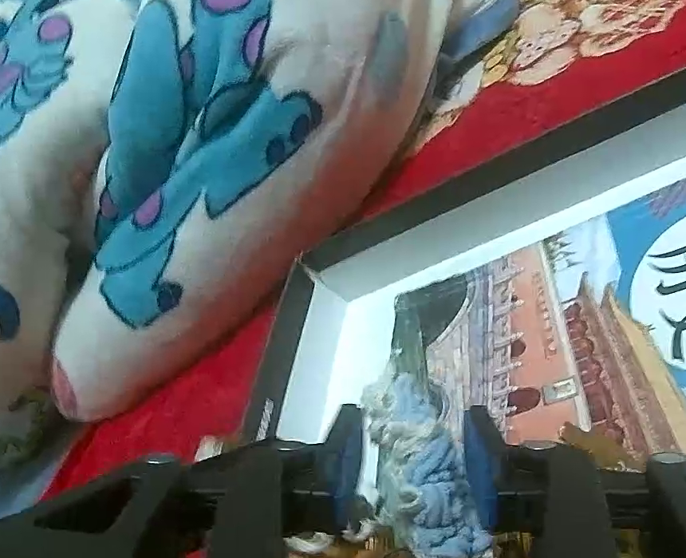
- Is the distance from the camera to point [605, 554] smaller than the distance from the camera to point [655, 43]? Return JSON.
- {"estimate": true}
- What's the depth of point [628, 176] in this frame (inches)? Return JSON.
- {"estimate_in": 8.9}
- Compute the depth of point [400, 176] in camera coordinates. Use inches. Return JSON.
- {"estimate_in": 15.3}
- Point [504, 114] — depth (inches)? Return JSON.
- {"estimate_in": 13.8}
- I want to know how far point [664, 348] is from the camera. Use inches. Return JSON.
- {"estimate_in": 6.8}
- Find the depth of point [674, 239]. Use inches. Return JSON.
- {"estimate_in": 7.6}
